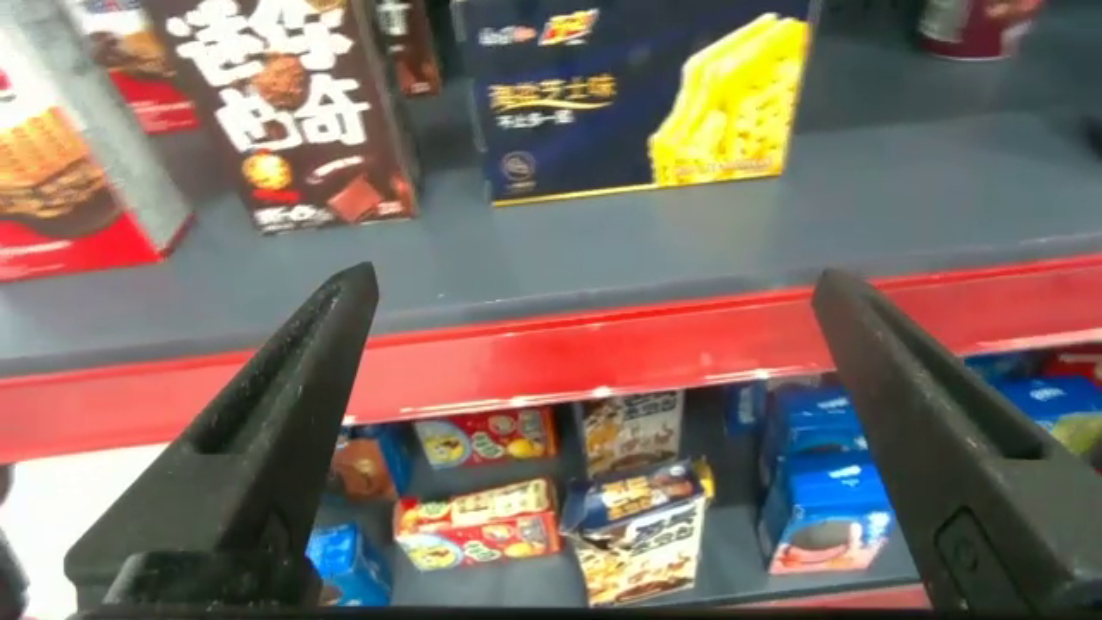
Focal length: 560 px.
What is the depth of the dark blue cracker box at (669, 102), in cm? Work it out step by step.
True size ≈ 15.2 cm
Edge pixels: (476, 102), (798, 102)
Size in the image = 798 - 476 = 322 px
Depth = focal length × true size / size in the image = 560 × 15.2 / 322 = 26.4 cm
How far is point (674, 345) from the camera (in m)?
0.237
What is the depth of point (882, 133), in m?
0.323
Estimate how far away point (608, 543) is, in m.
0.419
